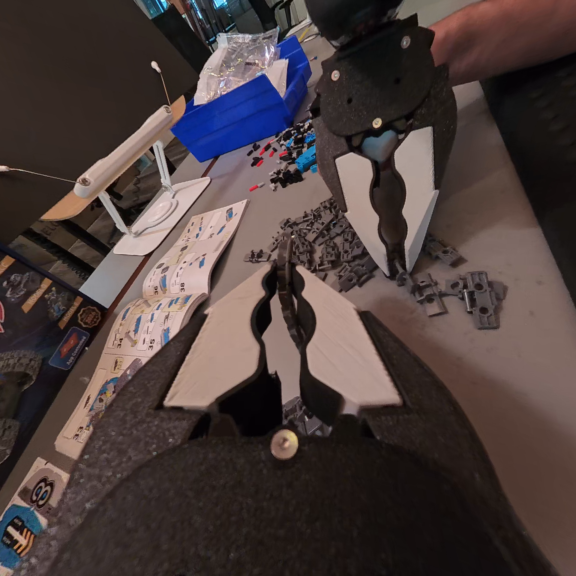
front-most of the dark track strip at (286, 293), the spot at (424, 398) = the spot at (424, 398)
range to the spot at (532, 189) = 18.9 centimeters
camera range to the spot at (456, 294) = 17.4 centimeters
camera-to-spot at (429, 281) distance = 18.5 centimeters
measured depth of the spot at (300, 148) = 41.8 centimeters
nearer to lens (the spot at (88, 12) / the spot at (454, 281)) = the spot at (454, 281)
true distance the spot at (429, 281) to the dark track strip at (286, 293) = 12.1 centimeters
